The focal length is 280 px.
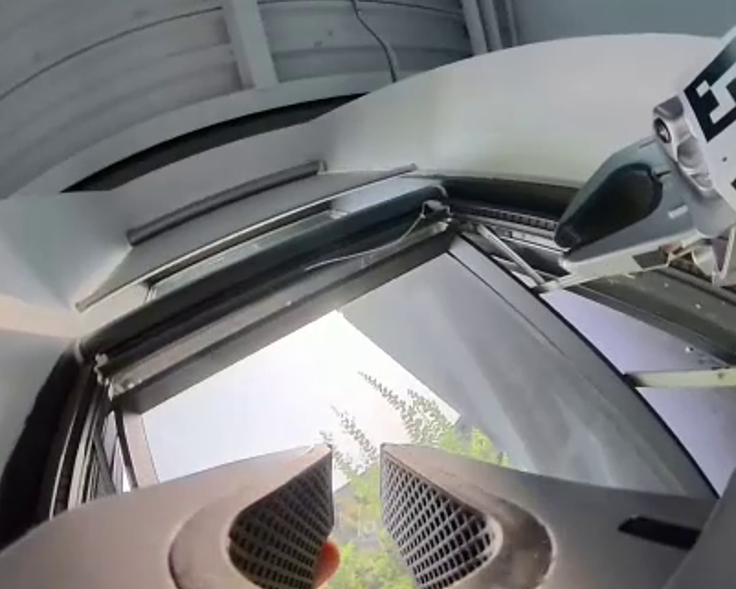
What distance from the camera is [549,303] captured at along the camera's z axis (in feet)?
1.459

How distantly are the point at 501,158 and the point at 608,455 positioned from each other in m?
0.544

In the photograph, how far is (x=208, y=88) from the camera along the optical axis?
3.190ft

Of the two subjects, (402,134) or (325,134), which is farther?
(325,134)

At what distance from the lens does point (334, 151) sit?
0.945m

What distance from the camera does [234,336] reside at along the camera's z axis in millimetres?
388

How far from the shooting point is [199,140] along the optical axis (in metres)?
0.978

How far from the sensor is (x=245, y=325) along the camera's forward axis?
0.392 meters

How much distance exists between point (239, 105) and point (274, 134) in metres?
0.215

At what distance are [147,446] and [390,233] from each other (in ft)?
1.678

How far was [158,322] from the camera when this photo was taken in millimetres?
338

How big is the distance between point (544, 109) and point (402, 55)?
1.516 m

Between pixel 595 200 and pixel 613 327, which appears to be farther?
pixel 613 327

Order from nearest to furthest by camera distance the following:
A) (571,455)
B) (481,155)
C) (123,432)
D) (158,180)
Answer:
1. (123,432)
2. (571,455)
3. (481,155)
4. (158,180)

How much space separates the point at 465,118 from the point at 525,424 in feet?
1.815

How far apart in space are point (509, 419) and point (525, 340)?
15.3 centimetres

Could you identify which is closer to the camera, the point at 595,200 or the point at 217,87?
the point at 595,200

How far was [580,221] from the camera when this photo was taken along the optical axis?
7.28 inches

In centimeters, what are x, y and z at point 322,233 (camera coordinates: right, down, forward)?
(-7.5, -10.0, 44.7)

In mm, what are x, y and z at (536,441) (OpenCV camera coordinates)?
(252, 217, 343)

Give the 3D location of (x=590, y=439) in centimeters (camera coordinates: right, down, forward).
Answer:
(35.4, 22.7, 33.7)

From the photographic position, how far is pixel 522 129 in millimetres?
395

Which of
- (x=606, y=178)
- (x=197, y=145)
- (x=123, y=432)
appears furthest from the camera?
(x=197, y=145)
